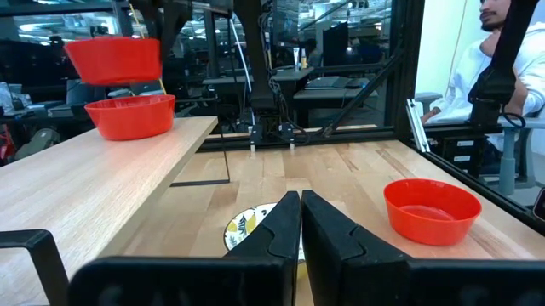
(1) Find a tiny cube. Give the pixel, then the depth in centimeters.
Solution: There isn't a tiny cube in this view.
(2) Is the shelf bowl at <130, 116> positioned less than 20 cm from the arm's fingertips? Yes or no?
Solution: No
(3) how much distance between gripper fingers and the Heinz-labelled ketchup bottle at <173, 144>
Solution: I don't see any Heinz-labelled ketchup bottle in this image.
